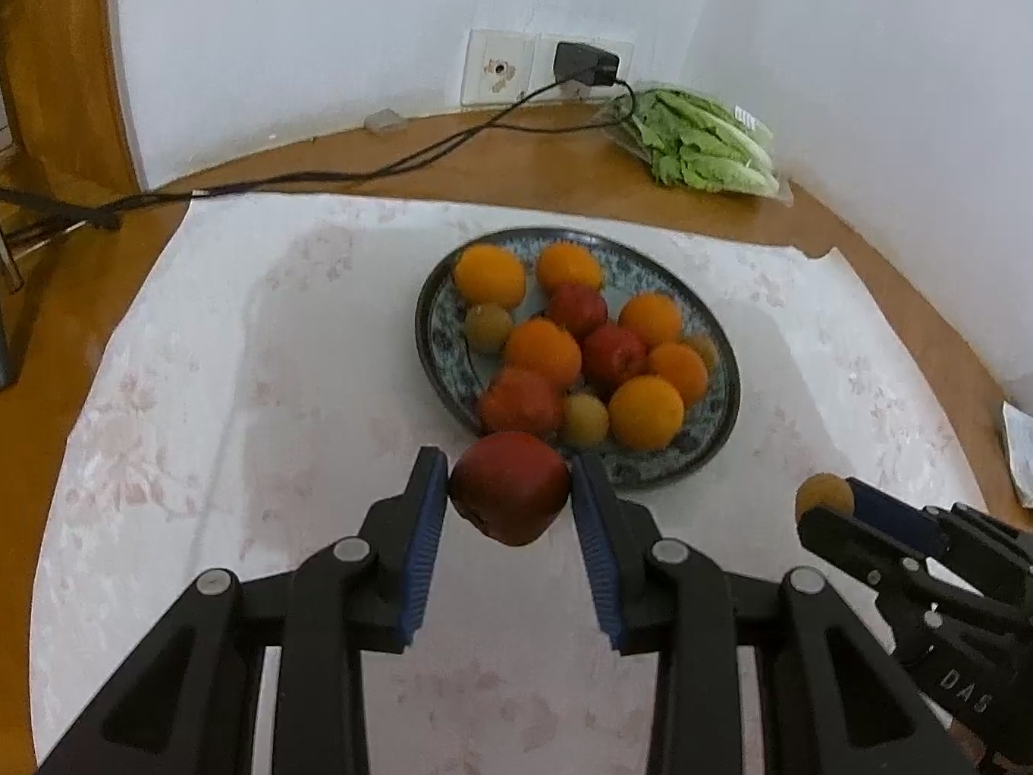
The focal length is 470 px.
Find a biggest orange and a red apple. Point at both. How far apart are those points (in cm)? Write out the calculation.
Biggest orange: pixel (538, 346), depth ≈ 20.1 cm
Red apple: pixel (509, 483), depth ≈ 10.8 cm
Gap across the image ≈ 3.5 cm
Depth gap = 20.1 − 10.8 = 9.3 cm
Total distance = √(gap across the image² + depth gap²) = √(3.5² + 9.3²) = 9.9 cm
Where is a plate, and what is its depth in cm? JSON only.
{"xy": [458, 373], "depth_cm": 21.3}
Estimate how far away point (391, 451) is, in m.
0.189
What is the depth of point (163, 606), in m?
0.119
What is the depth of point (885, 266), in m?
0.466
